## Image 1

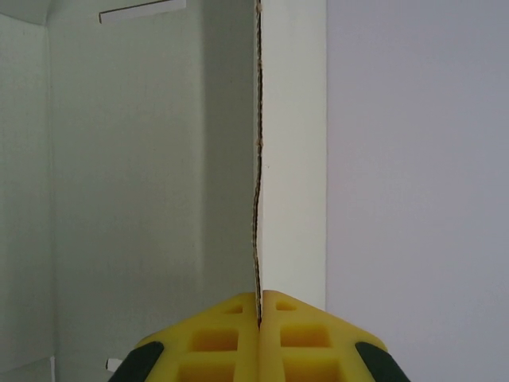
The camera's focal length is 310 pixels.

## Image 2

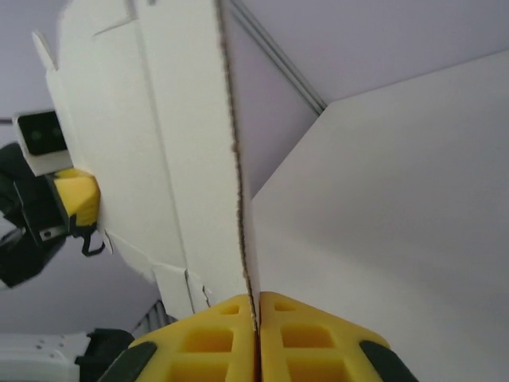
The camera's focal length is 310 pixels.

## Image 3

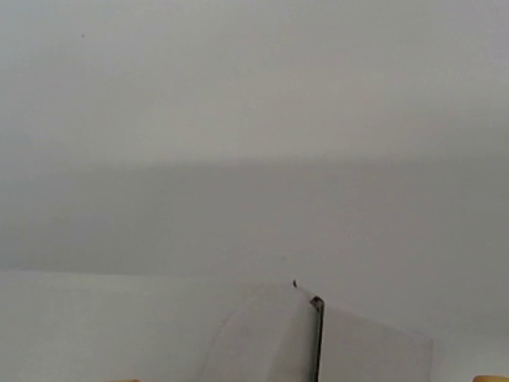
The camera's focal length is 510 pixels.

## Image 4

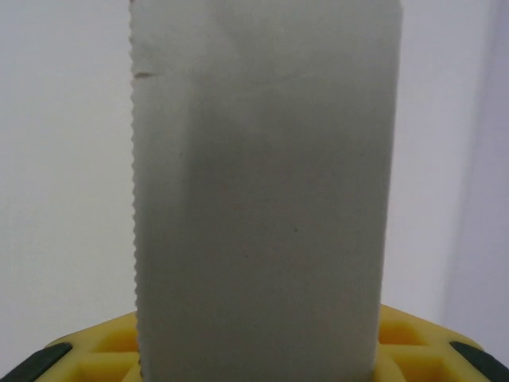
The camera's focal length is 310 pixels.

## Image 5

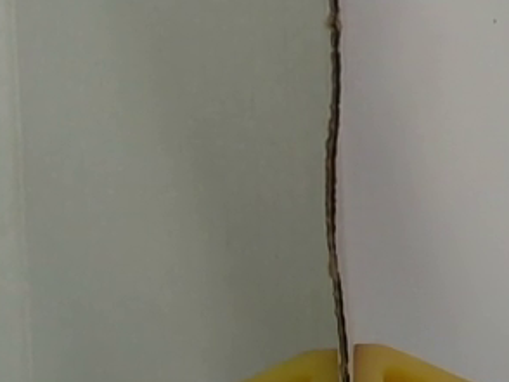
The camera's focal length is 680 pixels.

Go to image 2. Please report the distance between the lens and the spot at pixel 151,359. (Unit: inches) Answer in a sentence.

The spot at pixel 151,359 is at a depth of 2.3 in.

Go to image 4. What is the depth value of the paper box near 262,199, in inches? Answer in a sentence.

In camera coordinates, the paper box near 262,199 has a depth of 2.1 in.

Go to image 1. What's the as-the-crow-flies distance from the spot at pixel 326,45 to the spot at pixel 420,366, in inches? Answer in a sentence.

Measured point to point, the spot at pixel 326,45 and the spot at pixel 420,366 are 20.7 in apart.

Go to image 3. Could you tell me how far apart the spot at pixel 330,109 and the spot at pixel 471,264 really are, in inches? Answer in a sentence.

The spot at pixel 330,109 and the spot at pixel 471,264 sit about 3.7 in from each other.

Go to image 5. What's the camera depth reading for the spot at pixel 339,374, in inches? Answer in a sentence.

From where the picture was taken, the spot at pixel 339,374 is about 3.3 in away.

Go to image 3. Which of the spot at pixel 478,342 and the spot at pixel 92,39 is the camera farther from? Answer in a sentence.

When the spot at pixel 478,342 and the spot at pixel 92,39 are compared by camera distance, the farther is the spot at pixel 92,39.

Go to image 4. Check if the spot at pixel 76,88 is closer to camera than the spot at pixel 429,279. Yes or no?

yes

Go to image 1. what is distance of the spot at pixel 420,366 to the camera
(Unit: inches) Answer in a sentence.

In camera coordinates, the spot at pixel 420,366 has a depth of 18.3 in.

